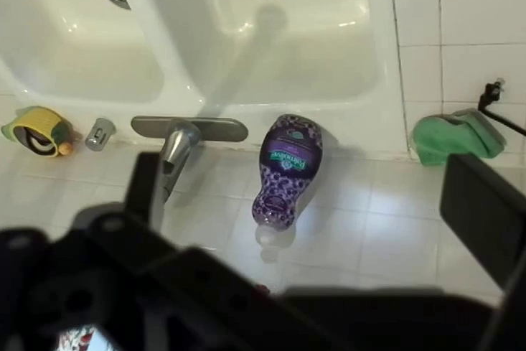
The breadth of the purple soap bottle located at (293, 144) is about 92 mm.
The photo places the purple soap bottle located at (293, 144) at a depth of 900 mm.
